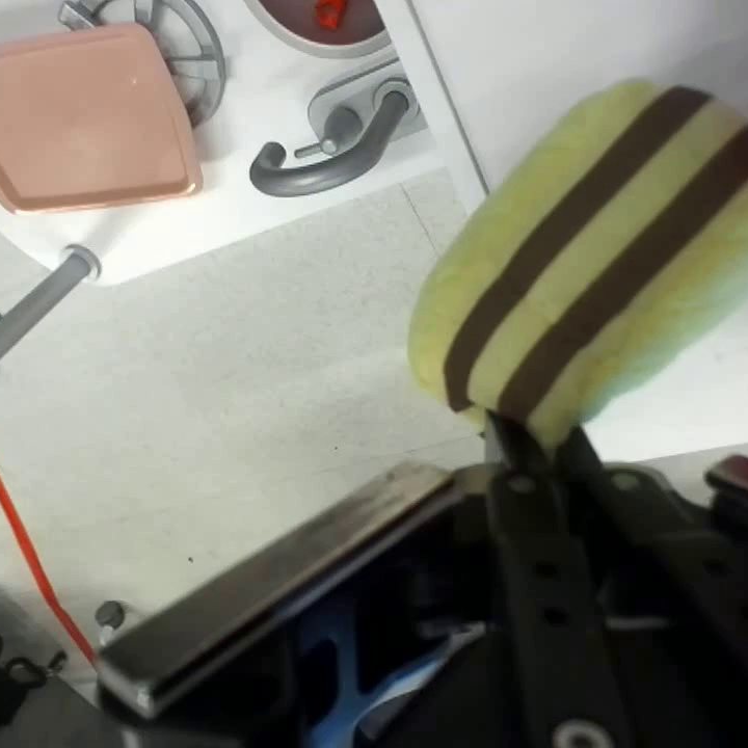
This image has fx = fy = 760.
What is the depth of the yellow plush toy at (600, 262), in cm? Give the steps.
Actual size ≈ 7.6 cm
Edge pixels: (460, 411), (740, 115)
Size in the image = √((740 − 460)² + (411 − 115)²) = 407 px
Distance = focal length × actual size ÷ size in the image = 760 × 7.6 ÷ 407 = 14.2 cm
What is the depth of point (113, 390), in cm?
153.1
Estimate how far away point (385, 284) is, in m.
1.249
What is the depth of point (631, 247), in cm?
13.7
